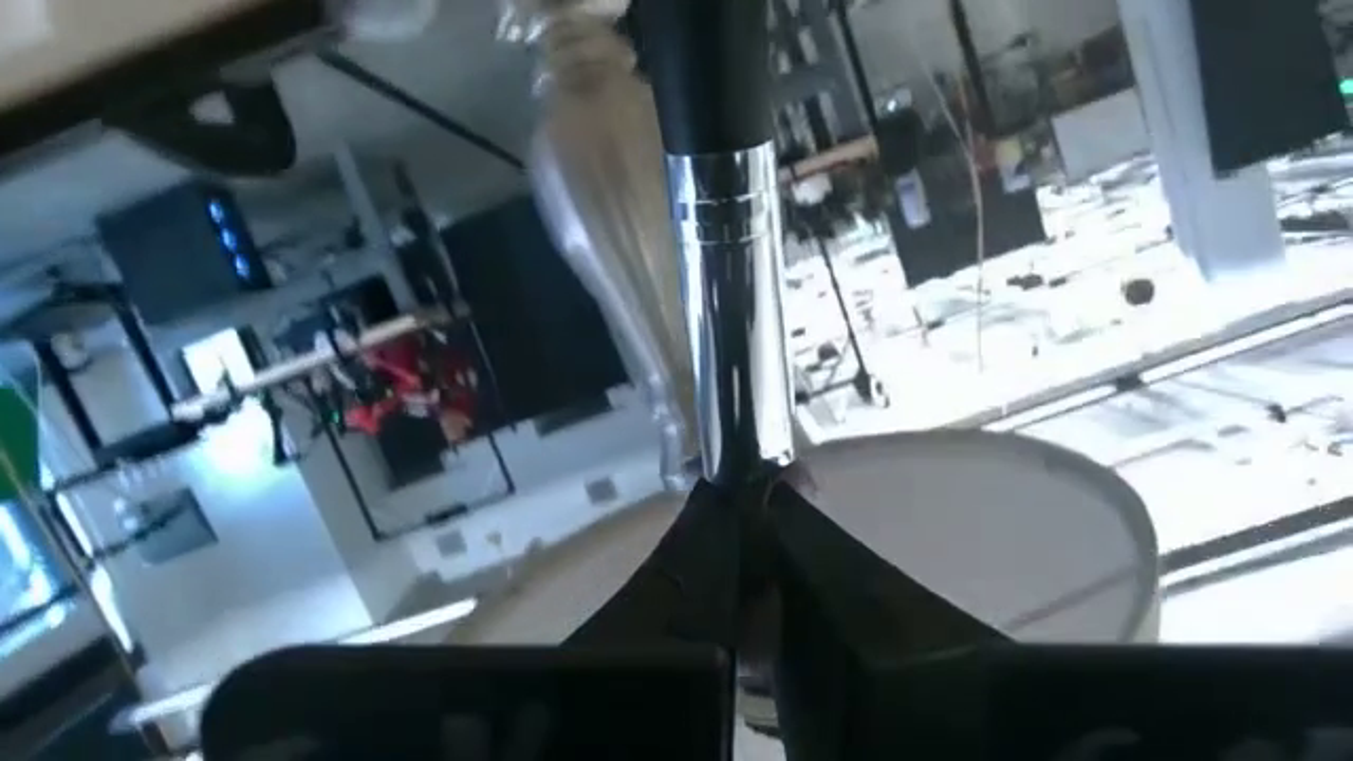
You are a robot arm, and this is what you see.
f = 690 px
Operator: The silver ferrule at pixel [721, 182] width? Answer in mm.
Robot: The silver ferrule at pixel [721, 182]: about 13mm.
Operator: What's the distance to the silver ferrule at pixel [721, 182] from the camera position? Answer in mm.
Robot: 88mm.
Operator: length the silver ferrule at pixel [721, 182] please
Answer in mm.
Robot: Roughly 45mm.
